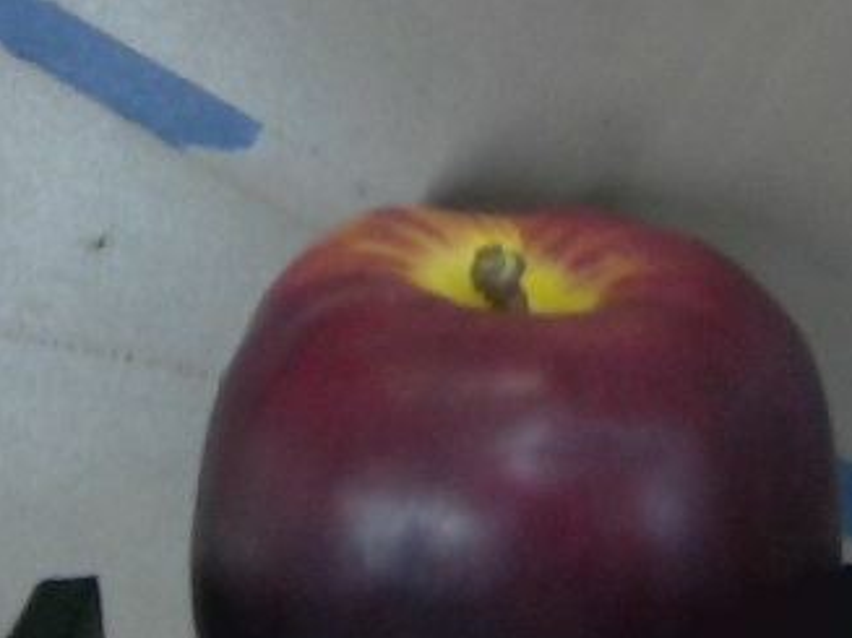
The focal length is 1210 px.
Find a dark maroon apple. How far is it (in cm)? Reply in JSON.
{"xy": [517, 540], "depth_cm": 11.7}
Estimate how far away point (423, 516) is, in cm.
11.9
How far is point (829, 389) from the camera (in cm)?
17.2
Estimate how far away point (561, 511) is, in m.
0.118
